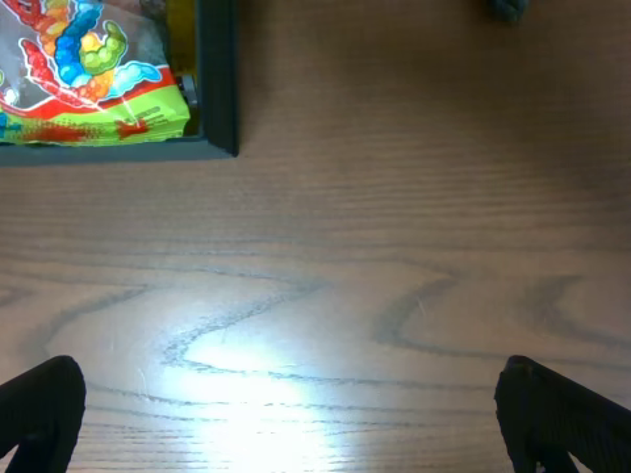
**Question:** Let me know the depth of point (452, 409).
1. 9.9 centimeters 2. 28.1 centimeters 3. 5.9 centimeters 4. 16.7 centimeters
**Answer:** 2. 28.1 centimeters

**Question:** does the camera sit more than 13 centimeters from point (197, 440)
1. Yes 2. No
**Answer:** 1. Yes

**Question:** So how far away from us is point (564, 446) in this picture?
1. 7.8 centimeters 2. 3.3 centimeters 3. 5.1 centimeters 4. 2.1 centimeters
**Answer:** 1. 7.8 centimeters

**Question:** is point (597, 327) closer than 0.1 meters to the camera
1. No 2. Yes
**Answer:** 1. No

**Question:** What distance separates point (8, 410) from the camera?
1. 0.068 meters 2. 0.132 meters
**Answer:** 1. 0.068 meters

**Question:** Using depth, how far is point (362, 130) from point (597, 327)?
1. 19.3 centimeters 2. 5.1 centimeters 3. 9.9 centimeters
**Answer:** 1. 19.3 centimeters

